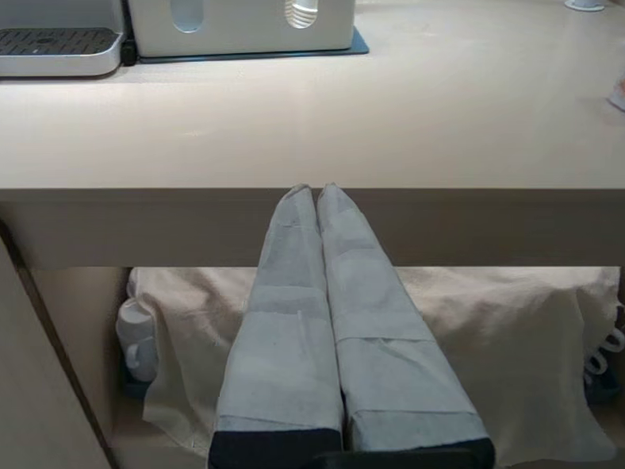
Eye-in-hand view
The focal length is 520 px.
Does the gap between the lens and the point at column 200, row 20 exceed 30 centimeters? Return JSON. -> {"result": true}
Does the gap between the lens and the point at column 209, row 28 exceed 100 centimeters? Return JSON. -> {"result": false}
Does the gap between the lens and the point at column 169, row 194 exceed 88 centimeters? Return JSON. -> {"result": false}
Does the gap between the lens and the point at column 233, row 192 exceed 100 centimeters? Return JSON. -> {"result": false}
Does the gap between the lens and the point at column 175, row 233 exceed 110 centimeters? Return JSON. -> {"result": false}
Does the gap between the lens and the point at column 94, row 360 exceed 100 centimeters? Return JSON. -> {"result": false}
